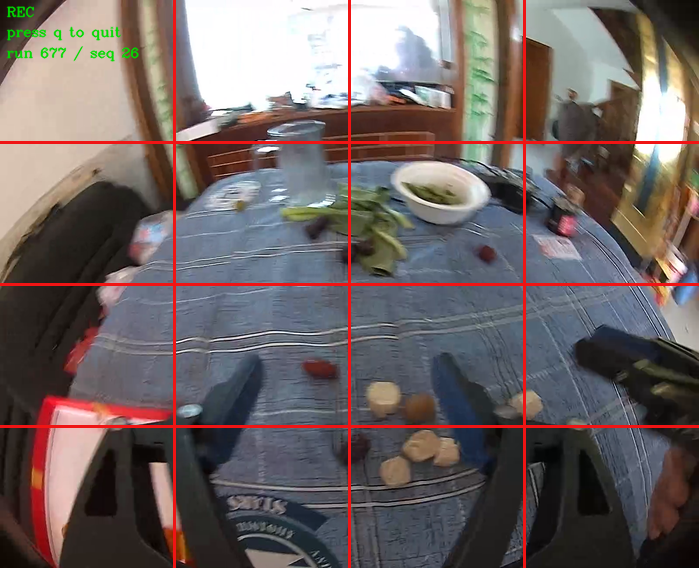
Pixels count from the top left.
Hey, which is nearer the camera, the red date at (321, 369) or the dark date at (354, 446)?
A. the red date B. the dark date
B
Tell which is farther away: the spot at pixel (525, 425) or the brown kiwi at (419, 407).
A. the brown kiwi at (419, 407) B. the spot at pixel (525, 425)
A
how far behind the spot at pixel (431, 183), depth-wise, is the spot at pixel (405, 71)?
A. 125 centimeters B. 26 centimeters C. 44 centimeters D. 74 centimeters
C
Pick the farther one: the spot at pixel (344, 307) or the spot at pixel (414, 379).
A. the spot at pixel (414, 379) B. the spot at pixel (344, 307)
B
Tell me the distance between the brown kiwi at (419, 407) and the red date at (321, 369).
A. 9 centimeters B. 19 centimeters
A
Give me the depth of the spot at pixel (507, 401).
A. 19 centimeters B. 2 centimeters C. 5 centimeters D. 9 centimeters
A
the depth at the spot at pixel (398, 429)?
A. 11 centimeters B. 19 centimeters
B
